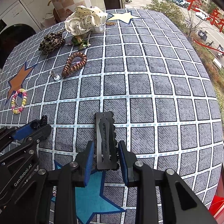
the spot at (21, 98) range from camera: 0.190 meters
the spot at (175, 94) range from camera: 0.152 meters
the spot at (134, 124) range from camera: 0.146 meters
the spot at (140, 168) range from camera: 0.069 meters
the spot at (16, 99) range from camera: 0.193 meters
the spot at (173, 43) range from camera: 0.186 meters
